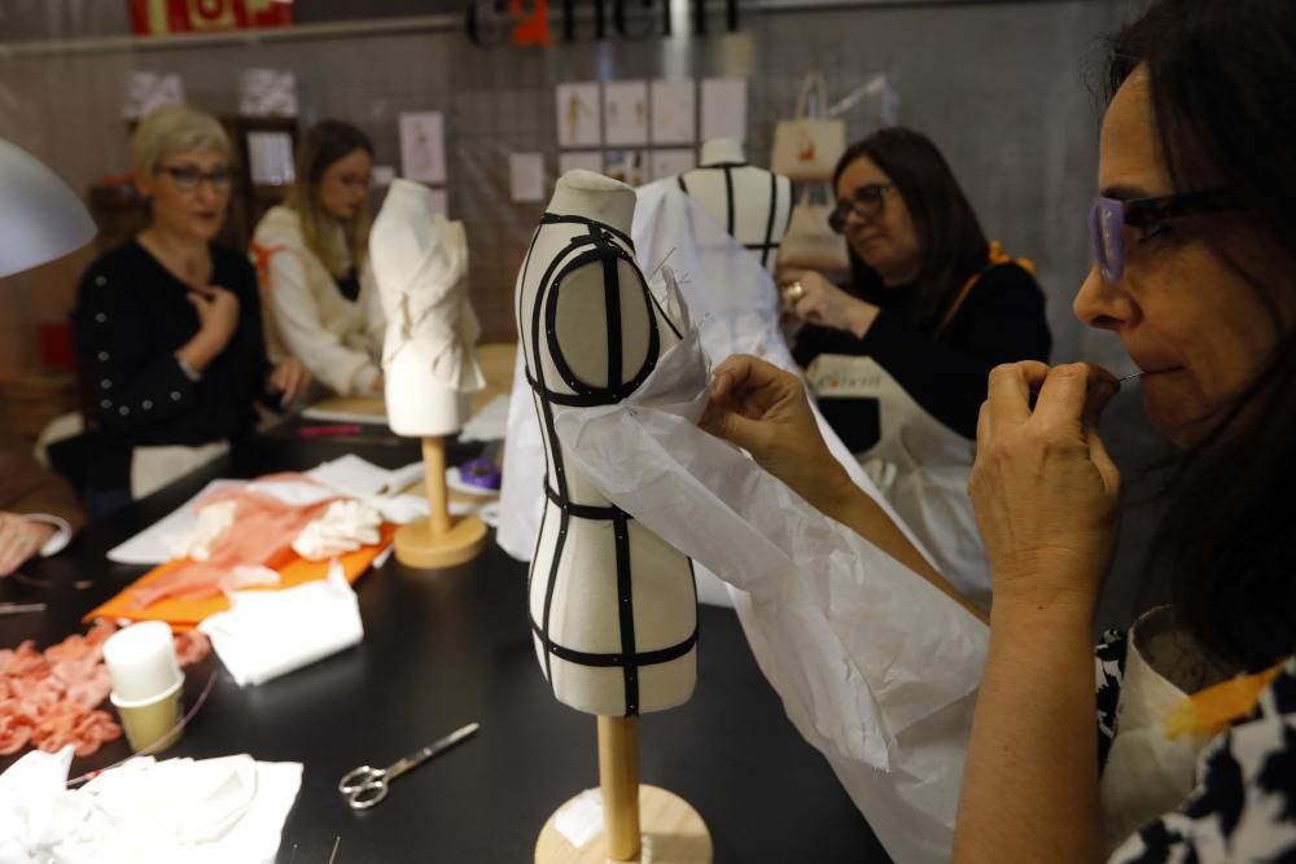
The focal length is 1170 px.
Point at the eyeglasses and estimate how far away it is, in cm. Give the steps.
Pixel: (1145, 222)
Endpoints: (1090, 242), (1230, 189)
Size in the image = √((1230 - 1090)² + (242 - 189)²) = 150 px
Real size ≈ 9.0 cm
Depth = focal length · real size / size in the image = 1170 · 9.0 / 150 = 70.2 cm
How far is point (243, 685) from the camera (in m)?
1.078
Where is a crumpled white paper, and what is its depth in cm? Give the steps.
Pixel: (285, 627)
Endpoints: (213, 648), (358, 605)
Size in the image = √((358 - 213)² + (648 - 605)²) = 151 px
Real size ≈ 14.2 cm
Depth = focal length · real size / size in the image = 1170 · 14.2 / 151 = 110.0 cm
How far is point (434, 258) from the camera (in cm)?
134.9
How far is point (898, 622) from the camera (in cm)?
84.3
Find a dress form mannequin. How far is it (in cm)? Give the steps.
Pixel: (427, 356)
Endpoints: (414, 183), (445, 566)
Size in the image = √((445 - 414)² + (566 - 183)²) = 384 px
Real size ≈ 44.5 cm
Depth = focal length · real size / size in the image = 1170 · 44.5 / 384 = 135.6 cm
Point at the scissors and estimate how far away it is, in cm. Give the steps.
Pixel: (379, 779)
Endpoints: (344, 797), (480, 724)
Size in the image = √((480 - 344)² + (797 - 724)²) = 154 px
Real size ≈ 12.3 cm
Depth = focal length · real size / size in the image = 1170 · 12.3 / 154 = 93.4 cm
